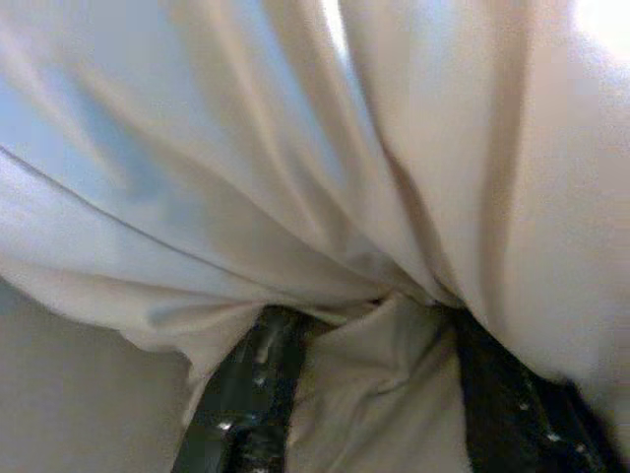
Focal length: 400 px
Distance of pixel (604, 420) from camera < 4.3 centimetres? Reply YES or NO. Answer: NO.
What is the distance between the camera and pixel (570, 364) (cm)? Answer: Its depth is about 6.3 centimetres.
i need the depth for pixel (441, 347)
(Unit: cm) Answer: 9.7 centimetres, roughly.
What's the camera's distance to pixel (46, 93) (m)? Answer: Pixel (46, 93) sits about 0.067 metres away.
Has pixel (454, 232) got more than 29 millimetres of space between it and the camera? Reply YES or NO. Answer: YES.
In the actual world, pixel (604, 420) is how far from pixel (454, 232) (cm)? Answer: They're about 3.9 centimetres apart.
